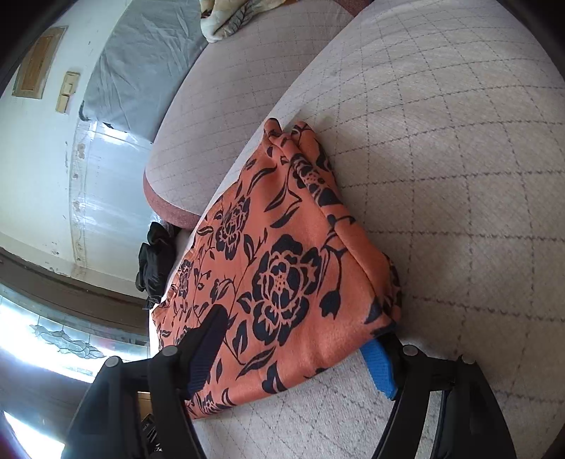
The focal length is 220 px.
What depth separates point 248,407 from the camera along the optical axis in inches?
6.33

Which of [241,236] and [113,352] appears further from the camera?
[113,352]

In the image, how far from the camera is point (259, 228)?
17.1cm

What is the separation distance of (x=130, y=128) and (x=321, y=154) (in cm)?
61.0

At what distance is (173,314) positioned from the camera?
0.335 meters

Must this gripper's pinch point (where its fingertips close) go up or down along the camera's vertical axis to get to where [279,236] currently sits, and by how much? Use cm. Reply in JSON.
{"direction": "up", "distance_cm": 4.4}

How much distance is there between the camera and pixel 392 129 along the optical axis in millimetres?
122

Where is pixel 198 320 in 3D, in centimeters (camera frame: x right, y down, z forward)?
(-10.4, 8.5, 23.2)

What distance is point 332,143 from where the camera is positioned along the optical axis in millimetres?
171

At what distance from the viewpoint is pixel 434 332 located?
0.077 meters

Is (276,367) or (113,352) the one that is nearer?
(276,367)

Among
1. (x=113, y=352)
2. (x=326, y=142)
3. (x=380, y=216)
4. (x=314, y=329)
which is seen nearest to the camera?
(x=314, y=329)

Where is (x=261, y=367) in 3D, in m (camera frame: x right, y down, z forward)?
(-0.016, 0.075, 0.122)

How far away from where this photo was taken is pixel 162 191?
1.546 feet

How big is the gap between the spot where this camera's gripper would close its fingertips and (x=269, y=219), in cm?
6.8

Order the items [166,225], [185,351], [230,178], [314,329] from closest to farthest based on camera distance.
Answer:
[185,351] → [314,329] → [230,178] → [166,225]

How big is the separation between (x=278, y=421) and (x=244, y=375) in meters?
0.051

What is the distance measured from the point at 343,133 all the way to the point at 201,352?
0.612 ft

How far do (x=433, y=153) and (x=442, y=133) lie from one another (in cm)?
1.6

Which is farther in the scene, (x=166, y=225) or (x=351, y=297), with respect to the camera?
(x=166, y=225)

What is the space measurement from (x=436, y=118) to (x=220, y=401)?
0.263 metres

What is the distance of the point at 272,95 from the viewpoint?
1.152 ft

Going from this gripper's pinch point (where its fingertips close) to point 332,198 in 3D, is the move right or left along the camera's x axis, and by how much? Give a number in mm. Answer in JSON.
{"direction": "right", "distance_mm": 25}

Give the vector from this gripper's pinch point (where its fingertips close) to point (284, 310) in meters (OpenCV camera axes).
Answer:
(-0.002, 0.000, -0.006)

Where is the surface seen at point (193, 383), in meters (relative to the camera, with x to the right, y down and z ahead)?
(-0.036, 0.052, 0.066)

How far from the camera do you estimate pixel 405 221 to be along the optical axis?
4.18 inches

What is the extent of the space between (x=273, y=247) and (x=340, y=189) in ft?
0.212
